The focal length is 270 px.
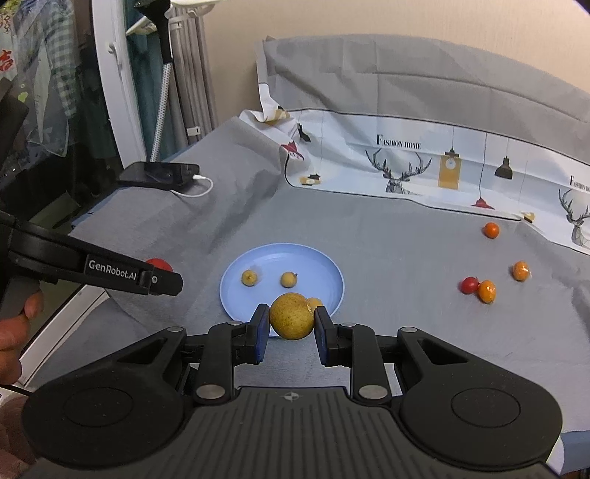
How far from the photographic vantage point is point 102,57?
28.41 inches

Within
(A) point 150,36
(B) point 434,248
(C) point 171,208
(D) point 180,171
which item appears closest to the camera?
(C) point 171,208

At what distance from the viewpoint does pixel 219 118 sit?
1119 millimetres

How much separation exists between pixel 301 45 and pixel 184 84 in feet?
1.400

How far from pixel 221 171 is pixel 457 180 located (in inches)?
24.55

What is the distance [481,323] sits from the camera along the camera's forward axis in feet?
1.213

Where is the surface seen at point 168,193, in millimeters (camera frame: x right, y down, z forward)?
(-212, -91, 429)

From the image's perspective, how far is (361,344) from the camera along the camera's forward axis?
3.28 inches

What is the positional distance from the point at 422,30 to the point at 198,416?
100.6 centimetres

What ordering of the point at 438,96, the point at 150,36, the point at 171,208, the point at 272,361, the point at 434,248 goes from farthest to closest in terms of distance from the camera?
the point at 150,36 → the point at 438,96 → the point at 434,248 → the point at 171,208 → the point at 272,361

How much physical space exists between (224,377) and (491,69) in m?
0.854

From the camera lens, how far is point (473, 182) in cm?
64.5

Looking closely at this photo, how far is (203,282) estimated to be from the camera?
465 millimetres

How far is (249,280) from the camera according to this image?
45.2 centimetres

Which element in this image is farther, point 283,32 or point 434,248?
point 283,32

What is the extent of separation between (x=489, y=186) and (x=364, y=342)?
786 millimetres

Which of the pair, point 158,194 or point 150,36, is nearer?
point 158,194

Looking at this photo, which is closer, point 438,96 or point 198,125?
point 438,96

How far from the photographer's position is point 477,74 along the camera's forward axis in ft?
1.640

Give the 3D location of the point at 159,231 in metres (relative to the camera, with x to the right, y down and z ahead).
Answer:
(-0.210, -0.025, 0.397)

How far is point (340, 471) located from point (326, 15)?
1064 mm

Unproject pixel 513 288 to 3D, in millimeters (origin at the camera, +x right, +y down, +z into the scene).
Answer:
(435, 82, 412)

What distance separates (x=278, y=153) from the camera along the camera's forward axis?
62.8cm
